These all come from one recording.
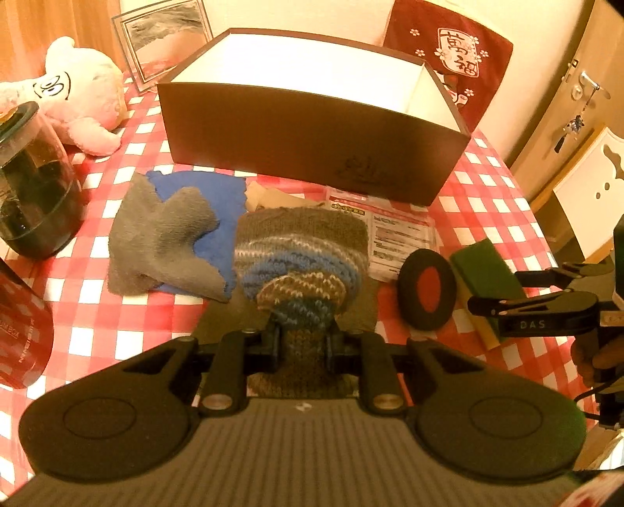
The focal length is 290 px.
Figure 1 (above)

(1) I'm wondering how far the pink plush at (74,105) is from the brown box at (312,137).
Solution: ~32.1 cm
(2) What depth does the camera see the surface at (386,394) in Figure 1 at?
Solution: It's about 6.3 cm away.
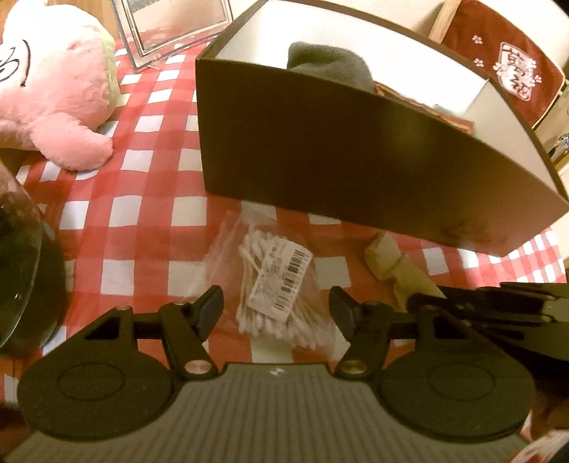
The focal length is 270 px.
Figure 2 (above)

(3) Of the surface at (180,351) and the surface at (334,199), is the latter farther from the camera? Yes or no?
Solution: yes
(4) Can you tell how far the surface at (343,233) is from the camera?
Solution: About 21.5 cm from the camera.
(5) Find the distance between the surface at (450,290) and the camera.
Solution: It's roughly 17.3 cm from the lens.
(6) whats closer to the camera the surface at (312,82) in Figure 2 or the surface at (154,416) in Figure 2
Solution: The surface at (154,416) in Figure 2 is closest.
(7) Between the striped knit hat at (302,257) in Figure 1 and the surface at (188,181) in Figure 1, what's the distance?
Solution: It's about 19.6 cm.
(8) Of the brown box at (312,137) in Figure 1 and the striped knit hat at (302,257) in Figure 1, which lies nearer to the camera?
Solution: Looks like the striped knit hat.
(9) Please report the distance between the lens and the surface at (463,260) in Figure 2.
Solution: It's roughly 22.3 cm from the lens.
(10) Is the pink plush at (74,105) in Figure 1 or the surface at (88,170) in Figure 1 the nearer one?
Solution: The pink plush at (74,105) in Figure 1 is nearer.
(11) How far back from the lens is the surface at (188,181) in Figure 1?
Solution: Approximately 28.1 cm.
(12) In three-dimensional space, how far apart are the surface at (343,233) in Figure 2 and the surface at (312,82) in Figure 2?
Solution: About 13.1 cm.
